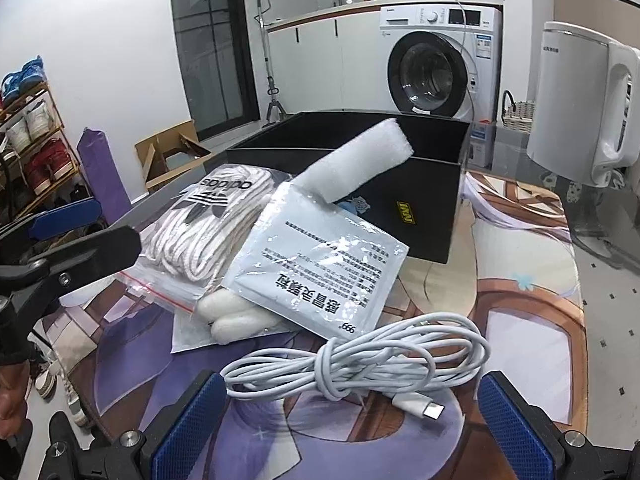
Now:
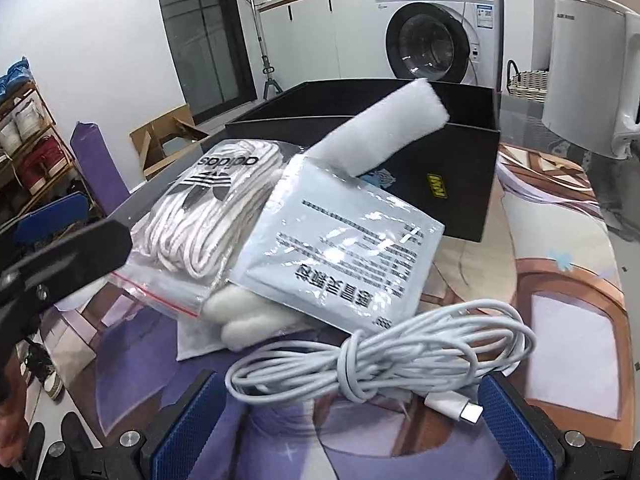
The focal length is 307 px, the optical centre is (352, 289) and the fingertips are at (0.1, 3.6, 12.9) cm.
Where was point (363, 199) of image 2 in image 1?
[337, 222]
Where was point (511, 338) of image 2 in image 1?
[471, 348]
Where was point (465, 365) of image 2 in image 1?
[426, 372]
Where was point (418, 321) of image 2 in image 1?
[385, 330]
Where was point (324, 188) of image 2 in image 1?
[305, 212]
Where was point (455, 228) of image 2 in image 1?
[422, 250]
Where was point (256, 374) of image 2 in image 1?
[245, 374]
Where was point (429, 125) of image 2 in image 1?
[393, 160]
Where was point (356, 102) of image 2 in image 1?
[341, 136]
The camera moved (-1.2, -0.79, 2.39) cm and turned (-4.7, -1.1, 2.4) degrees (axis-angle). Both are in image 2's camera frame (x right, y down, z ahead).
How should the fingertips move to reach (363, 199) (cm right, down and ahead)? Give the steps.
Match in image 1: (337, 222)
Lens distortion: small
Corrected for the turn = (337, 222) rotated by (4.7, 1.1, -2.4) degrees = (339, 196)
Parallax in x = 339 − 363 = -24 px
Pixels from centre = 339 − 352 = -13 px
Depth = (focal length × move right − pixels from centre × move ahead) / parallax = (307 × (-1.2) − (-13) × 2.39) / (-24) = (-368.4 − (-31.07)) / (-24) = -337.33 / (-24) = 14.1 cm
Right of the camera ≈ 0.5 cm
Down from the camera ≈ -4.3 cm
Offset = (right, down, depth) − fingertips = (0.5, -4.3, 14.1) − (0.1, 3.6, 12.9) = (0.4, -7.9, 1.2) cm
Would the fingertips close on that exact spot? no
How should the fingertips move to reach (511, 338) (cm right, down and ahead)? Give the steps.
Match in image 1: (471, 348)
Lens distortion: too large to triangulate
Estimated depth ≈ 12.1 cm
Right of the camera ≈ 7.0 cm
Down from the camera ≈ 2.1 cm
Offset = (right, down, depth) − fingertips = (7.0, 2.1, 12.1) − (0.1, 3.6, 12.9) = (6.9, -1.5, -0.8) cm
Would the fingertips close on that exact spot? no
